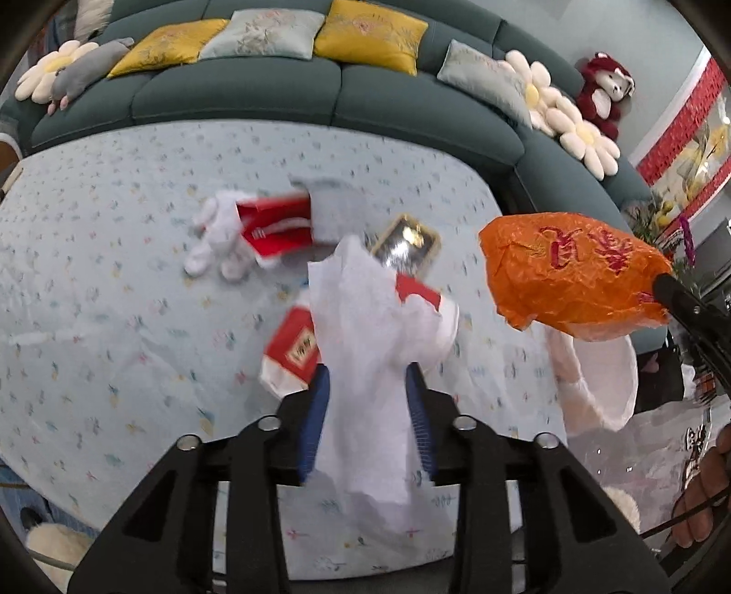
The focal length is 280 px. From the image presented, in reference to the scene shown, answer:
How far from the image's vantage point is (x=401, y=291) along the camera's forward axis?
23.3 centimetres

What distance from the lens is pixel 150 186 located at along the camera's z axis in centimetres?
26.8

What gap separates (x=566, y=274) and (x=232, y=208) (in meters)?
0.290

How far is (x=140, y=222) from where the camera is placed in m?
0.242

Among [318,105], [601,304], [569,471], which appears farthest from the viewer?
[318,105]

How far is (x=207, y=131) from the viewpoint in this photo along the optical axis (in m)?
0.345

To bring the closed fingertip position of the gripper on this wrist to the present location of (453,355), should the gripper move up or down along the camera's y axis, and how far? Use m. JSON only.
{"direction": "down", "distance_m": 0.024}

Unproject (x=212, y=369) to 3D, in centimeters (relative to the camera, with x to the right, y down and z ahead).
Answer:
(-12.7, 6.0, 20.1)

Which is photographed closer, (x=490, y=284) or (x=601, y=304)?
(x=601, y=304)

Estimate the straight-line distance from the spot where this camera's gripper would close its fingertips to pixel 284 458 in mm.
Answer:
70

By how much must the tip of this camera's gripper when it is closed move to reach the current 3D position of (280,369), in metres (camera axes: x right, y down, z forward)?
(-0.058, 0.014, 0.050)

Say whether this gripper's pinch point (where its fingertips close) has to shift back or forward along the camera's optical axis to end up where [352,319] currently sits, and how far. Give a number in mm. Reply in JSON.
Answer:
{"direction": "forward", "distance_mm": 55}

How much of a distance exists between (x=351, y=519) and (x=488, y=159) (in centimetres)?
105.3

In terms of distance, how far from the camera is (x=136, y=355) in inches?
7.16

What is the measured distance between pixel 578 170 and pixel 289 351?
1321 mm

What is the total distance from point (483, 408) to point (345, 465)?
0.483 ft

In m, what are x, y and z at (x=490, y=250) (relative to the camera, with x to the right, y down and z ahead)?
(0.079, -0.030, 0.166)

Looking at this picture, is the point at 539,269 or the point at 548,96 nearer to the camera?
the point at 539,269

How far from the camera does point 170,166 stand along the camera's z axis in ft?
0.958

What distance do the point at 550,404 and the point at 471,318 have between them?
5.98 inches

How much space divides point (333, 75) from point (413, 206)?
0.694 meters

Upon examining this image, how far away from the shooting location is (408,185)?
1.251ft

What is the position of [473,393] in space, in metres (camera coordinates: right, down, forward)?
(0.106, 0.096, 0.253)

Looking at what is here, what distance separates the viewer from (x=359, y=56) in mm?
741

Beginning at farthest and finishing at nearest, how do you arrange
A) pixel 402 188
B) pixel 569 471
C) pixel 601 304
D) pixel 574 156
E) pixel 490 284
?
1. pixel 574 156
2. pixel 402 188
3. pixel 490 284
4. pixel 601 304
5. pixel 569 471

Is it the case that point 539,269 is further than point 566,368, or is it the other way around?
point 566,368

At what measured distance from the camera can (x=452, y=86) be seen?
0.820 m
